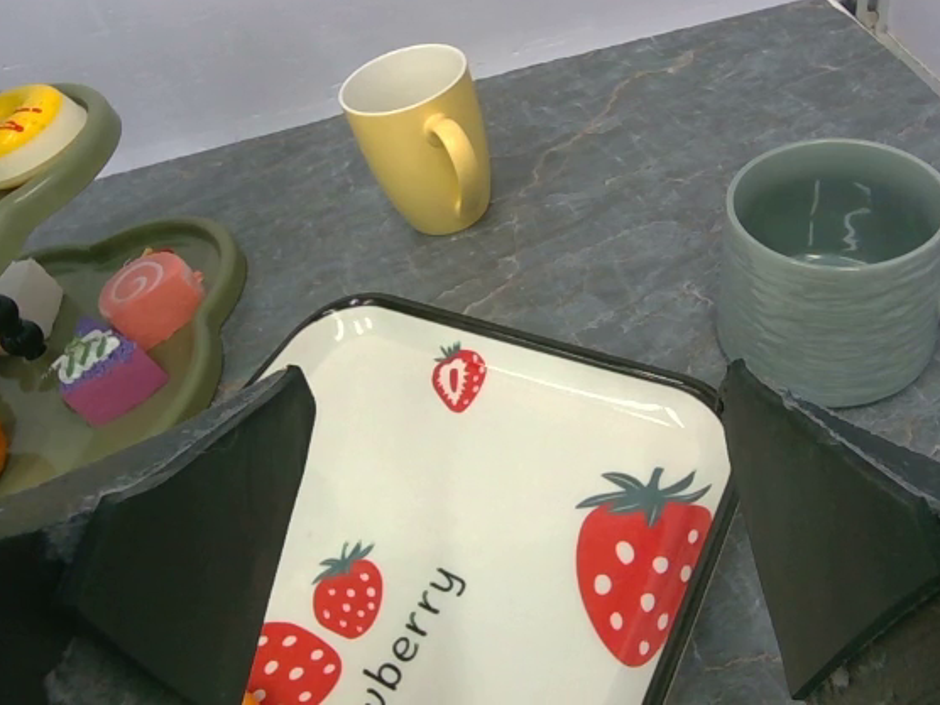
Which image half, right or left, should the arm drop a lid in so it is on the other side from the small white block near x=26, y=283?
Right
After rotating the photo 90 degrees counterclockwise, is the small white block near x=26, y=283 lower or higher than the yellow mug?
Lower
